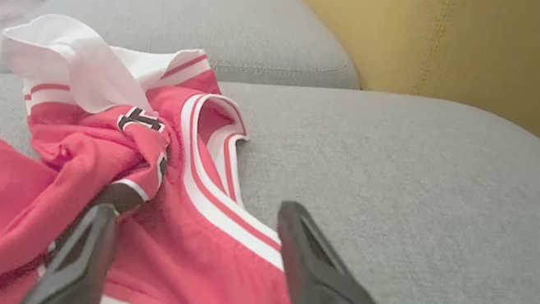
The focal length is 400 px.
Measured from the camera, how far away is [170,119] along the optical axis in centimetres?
25.4

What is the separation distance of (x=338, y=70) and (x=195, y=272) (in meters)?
0.510

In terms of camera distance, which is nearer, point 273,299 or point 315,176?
point 273,299

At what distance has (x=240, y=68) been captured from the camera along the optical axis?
582 mm

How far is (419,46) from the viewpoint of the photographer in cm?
57.8

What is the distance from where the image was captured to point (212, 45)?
1.937 feet

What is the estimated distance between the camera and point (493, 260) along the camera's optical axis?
0.236 metres

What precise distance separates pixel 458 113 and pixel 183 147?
0.314 meters

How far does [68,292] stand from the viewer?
7.3cm

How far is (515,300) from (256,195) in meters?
0.138

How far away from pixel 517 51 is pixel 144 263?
54.6cm

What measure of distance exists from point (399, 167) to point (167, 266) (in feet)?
0.635

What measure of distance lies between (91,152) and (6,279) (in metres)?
0.063

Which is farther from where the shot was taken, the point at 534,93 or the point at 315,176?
the point at 534,93

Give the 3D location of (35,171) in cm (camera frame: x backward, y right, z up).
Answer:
(-16.9, -10.6, -0.8)

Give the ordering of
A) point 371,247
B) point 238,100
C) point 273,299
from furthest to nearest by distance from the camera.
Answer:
point 238,100 > point 371,247 > point 273,299

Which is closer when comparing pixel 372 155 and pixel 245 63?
pixel 372 155

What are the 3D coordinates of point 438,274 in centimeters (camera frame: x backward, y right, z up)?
(-21.9, 8.4, -6.3)

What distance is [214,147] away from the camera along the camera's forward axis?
0.867 feet

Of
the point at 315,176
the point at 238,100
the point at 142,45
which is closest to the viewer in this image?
the point at 315,176

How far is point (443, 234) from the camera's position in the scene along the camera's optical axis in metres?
0.248

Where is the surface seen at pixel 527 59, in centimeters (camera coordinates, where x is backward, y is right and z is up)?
(-56.1, 30.8, 11.1)

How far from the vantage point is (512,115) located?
59.8 cm
